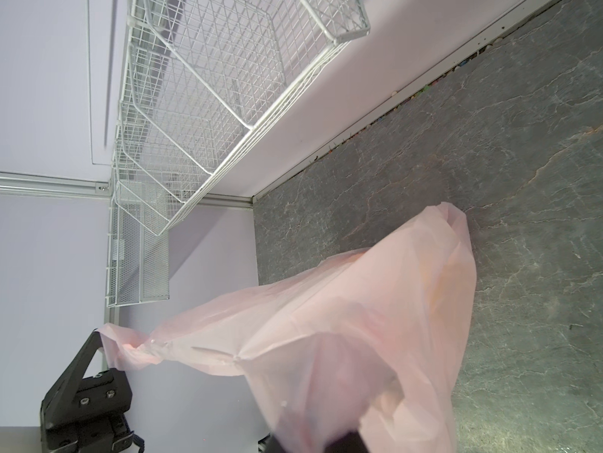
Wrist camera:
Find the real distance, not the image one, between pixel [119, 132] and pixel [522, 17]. 60.8 centimeters
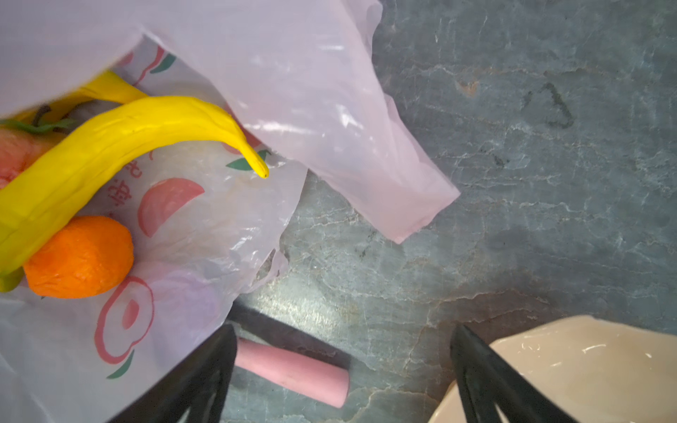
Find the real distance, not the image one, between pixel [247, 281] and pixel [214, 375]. 11.8 centimeters
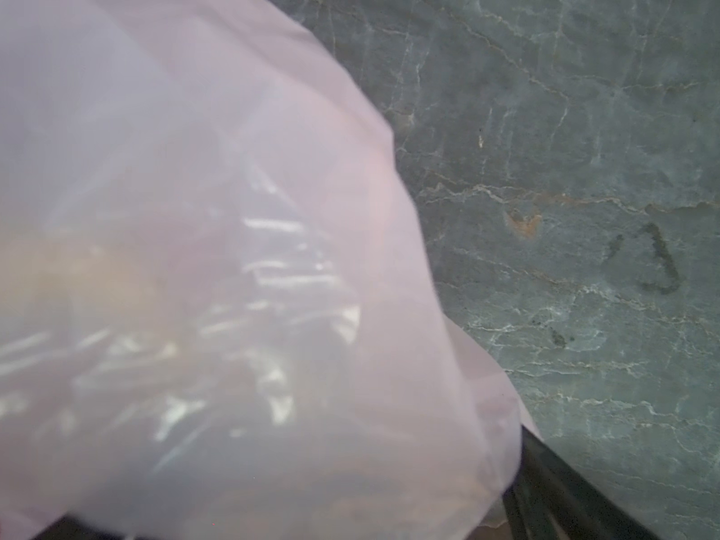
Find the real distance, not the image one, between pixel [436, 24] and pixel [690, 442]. 27.8 centimeters
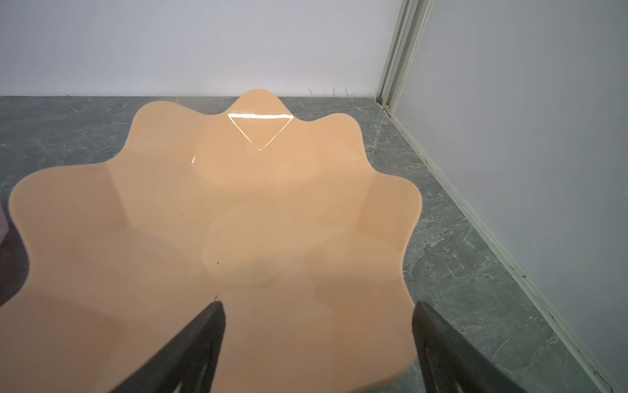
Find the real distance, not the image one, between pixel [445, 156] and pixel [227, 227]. 31.6 centimeters
